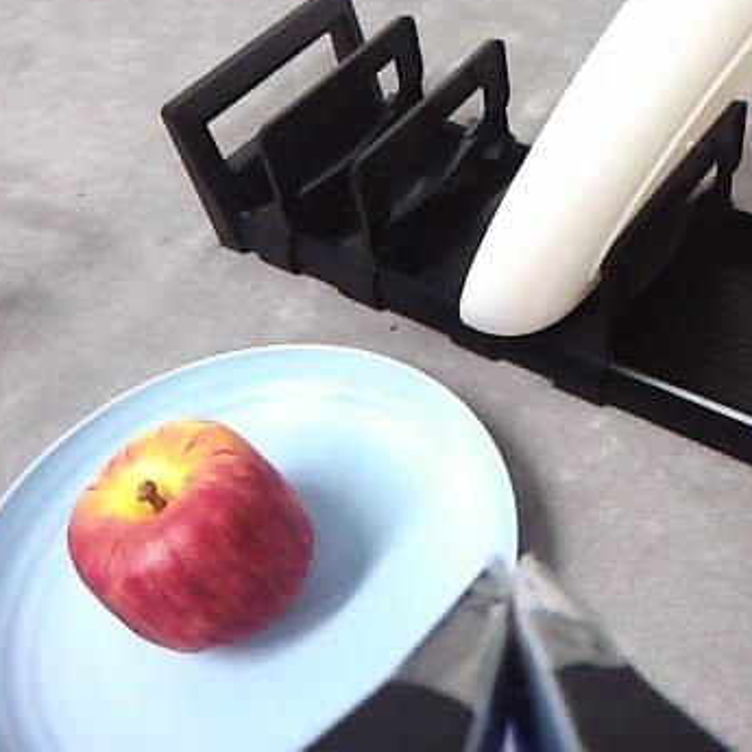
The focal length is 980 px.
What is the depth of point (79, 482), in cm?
38.6
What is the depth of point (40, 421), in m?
0.428
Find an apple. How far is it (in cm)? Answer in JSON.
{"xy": [190, 537], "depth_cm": 29.3}
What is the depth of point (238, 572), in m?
0.302
